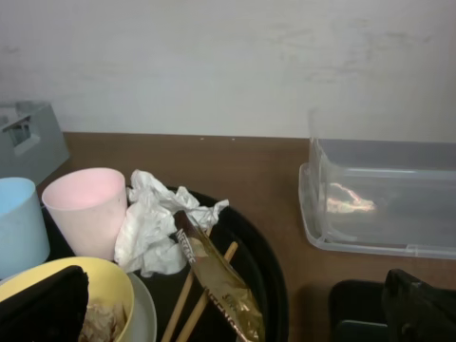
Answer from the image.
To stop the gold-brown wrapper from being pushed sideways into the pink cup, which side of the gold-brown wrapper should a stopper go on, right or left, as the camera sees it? left
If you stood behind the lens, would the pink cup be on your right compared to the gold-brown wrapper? no
